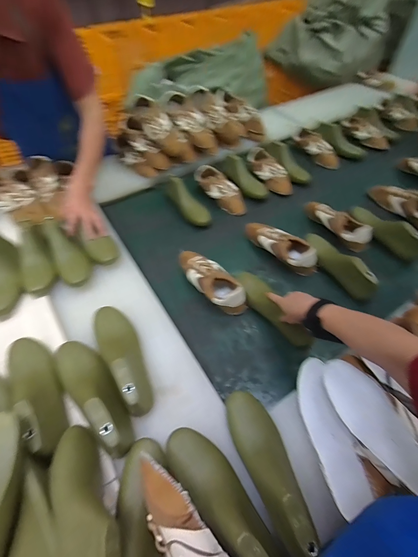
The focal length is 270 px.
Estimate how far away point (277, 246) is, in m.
0.78
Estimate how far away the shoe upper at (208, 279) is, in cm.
73.4
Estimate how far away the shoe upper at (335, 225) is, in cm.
89.3
